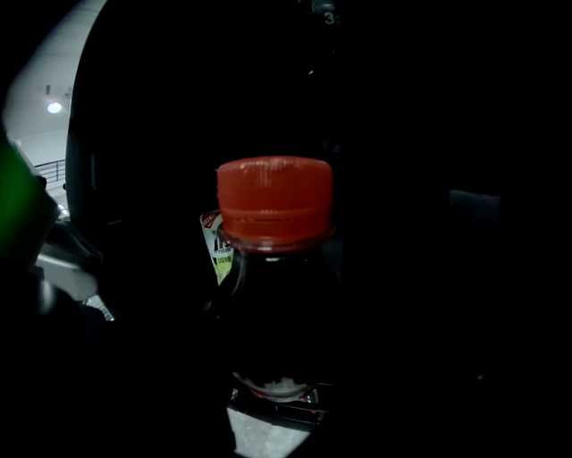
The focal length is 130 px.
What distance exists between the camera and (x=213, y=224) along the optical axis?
0.203 m

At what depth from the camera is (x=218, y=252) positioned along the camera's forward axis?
217 mm
